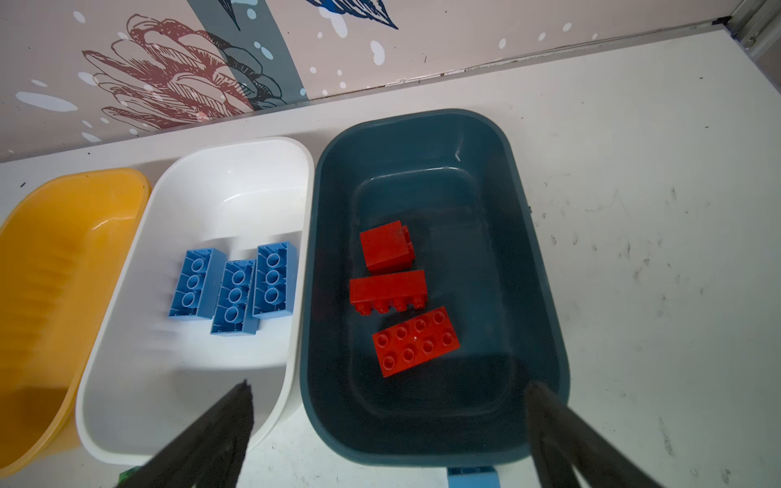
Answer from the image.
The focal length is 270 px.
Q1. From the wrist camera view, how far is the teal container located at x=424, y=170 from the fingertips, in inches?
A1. Distance is 9.2 inches.

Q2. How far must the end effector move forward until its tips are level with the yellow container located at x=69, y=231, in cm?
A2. The yellow container located at x=69, y=231: 23.0 centimetres.

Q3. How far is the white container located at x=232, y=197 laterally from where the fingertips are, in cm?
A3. Roughly 17.8 centimetres to the left.

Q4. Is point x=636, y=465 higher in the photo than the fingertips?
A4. No.

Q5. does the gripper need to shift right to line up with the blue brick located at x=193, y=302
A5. no

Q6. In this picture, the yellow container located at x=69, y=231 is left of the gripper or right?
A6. Left, as far as I can tell.

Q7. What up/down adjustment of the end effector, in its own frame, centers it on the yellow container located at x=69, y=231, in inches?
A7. You'd move 1.9 inches down.

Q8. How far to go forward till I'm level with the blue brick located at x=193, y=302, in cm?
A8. 14.4 centimetres along the approach axis.

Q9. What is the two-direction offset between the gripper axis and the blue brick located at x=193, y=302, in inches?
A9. You'd move 7.1 inches to the left and 3.0 inches down.

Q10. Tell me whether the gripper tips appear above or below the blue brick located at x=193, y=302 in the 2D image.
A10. The gripper tips appear below the blue brick located at x=193, y=302 in the 2D image.

